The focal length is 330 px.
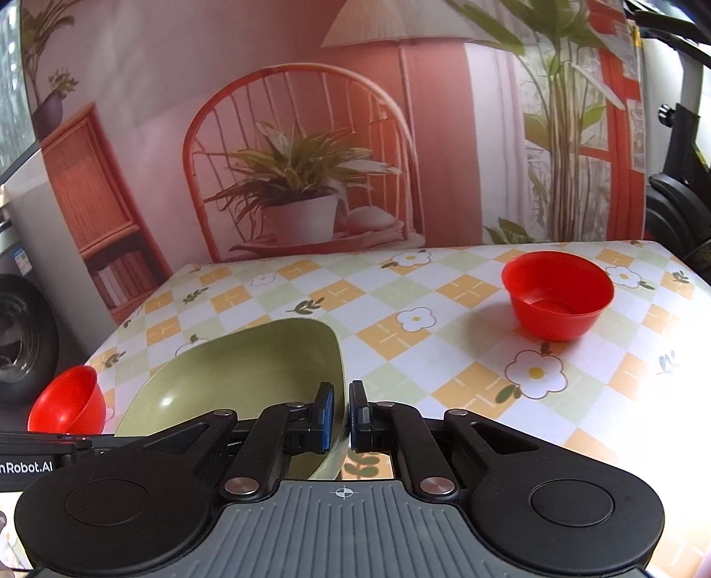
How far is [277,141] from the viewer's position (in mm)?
506

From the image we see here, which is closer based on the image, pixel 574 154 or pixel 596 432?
pixel 596 432

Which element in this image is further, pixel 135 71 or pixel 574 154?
pixel 574 154

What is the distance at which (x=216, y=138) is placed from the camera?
49.1cm

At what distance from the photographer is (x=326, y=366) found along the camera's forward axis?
0.584 feet

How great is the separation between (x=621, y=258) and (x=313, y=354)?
0.466m

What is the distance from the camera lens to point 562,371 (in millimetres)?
241

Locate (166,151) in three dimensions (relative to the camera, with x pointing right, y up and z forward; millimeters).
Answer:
(-319, 291, 499)

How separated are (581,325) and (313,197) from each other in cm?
48.2

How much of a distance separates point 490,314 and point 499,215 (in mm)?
319

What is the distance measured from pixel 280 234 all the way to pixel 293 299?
240 millimetres

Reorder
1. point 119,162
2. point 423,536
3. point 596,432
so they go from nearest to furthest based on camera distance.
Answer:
point 423,536, point 596,432, point 119,162

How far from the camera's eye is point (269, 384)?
0.630ft

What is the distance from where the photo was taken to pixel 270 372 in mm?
196

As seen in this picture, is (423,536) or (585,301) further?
(585,301)

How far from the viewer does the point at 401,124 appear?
1.561 ft

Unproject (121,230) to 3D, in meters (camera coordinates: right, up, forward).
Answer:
(-0.479, 0.175, 0.595)

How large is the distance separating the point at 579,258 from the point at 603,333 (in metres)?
0.084

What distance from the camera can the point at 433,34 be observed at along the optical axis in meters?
0.371

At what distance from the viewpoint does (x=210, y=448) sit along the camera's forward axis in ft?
0.229

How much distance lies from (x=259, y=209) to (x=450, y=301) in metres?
0.405

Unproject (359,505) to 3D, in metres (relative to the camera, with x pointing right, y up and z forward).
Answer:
(0.003, -0.035, 0.052)

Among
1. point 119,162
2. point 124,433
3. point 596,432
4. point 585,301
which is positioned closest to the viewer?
point 124,433
